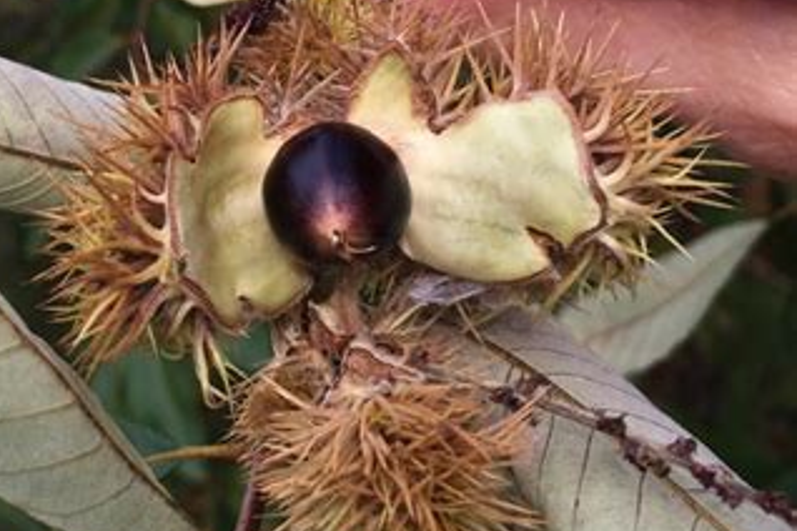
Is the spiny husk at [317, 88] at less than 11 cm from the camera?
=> Nope
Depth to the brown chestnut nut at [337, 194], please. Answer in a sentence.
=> The distance between the lens and the brown chestnut nut at [337, 194] is 17.5 cm.
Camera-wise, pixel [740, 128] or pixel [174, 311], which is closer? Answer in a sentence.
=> Measured from the camera, the closer of pixel [740, 128] and pixel [174, 311] is pixel [174, 311].
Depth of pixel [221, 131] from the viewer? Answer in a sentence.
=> From where the picture was taken, pixel [221, 131] is about 18.4 cm away.
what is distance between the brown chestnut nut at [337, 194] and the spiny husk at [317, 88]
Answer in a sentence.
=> The Euclidean distance from the brown chestnut nut at [337, 194] to the spiny husk at [317, 88] measures 1.5 cm.
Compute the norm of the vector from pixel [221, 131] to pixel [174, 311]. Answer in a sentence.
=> The Euclidean distance from pixel [221, 131] to pixel [174, 311] measures 1.6 cm.
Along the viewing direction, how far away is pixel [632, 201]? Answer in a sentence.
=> The camera's distance to pixel [632, 201] comes out to 18.2 cm.
